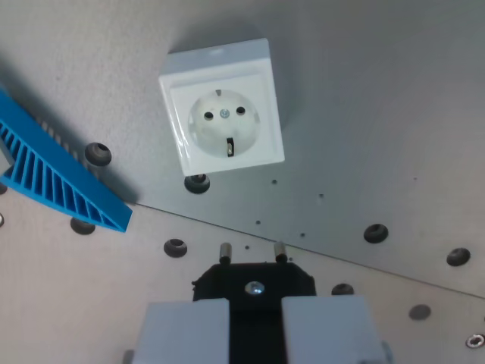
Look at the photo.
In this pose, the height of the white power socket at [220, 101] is 51 mm.
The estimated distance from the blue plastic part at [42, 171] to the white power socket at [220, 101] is 124 mm.
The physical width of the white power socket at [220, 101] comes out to 59 mm.
